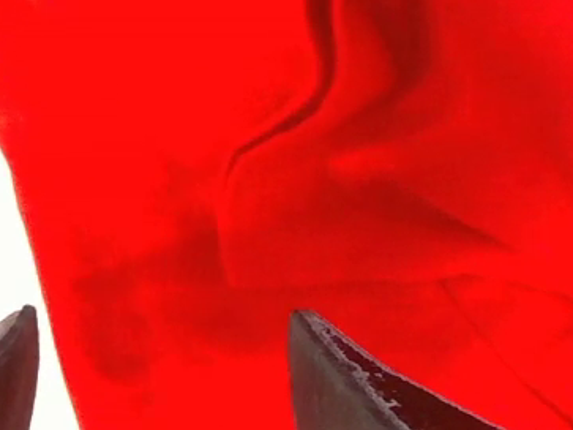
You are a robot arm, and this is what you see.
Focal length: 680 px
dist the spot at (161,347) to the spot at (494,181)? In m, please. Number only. 0.089
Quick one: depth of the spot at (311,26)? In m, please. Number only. 0.160
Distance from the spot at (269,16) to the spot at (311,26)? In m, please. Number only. 0.010
